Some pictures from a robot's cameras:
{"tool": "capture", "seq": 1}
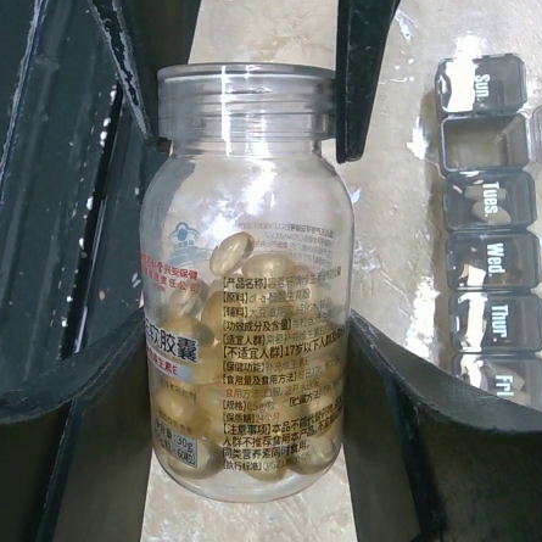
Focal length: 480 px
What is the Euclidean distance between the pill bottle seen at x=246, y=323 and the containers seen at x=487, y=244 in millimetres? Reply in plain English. The pill bottle seen at x=246, y=323 and the containers seen at x=487, y=244 sit about 166 mm from each other.
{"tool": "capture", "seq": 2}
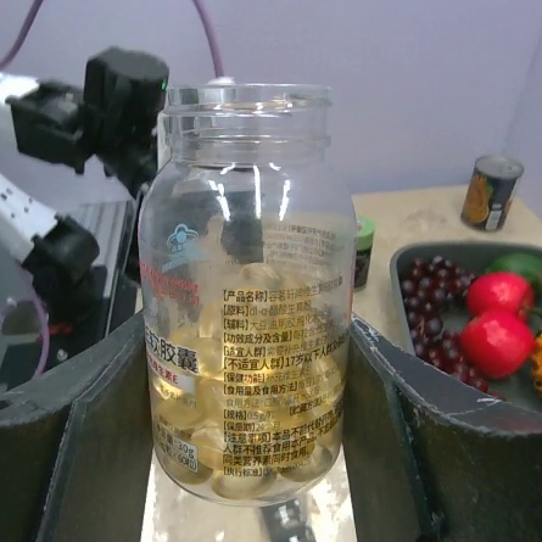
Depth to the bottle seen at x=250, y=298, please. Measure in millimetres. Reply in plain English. From the lens, the bottle seen at x=250, y=298 is about 95 mm away.
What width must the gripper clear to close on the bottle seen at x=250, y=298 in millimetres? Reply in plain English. The real width of the bottle seen at x=250, y=298 is roughly 47 mm.
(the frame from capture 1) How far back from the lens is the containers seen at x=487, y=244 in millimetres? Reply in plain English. The distance from the camera to the containers seen at x=487, y=244 comes out to 220 mm.
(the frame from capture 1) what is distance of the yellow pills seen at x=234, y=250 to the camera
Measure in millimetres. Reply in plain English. The camera is separated from the yellow pills seen at x=234, y=250 by 95 mm.
